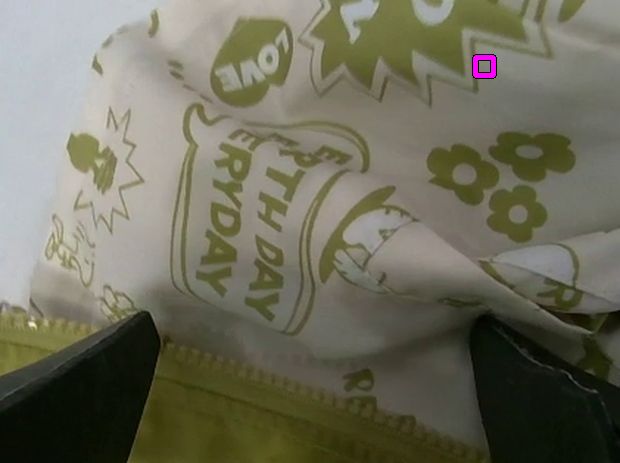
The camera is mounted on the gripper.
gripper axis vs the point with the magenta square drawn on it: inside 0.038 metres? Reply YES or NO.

NO.

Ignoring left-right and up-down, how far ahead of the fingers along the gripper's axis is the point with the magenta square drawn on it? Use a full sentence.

Depth-wise, along the approach, the point with the magenta square drawn on it lies in front of the fingers by 0.021 metres.

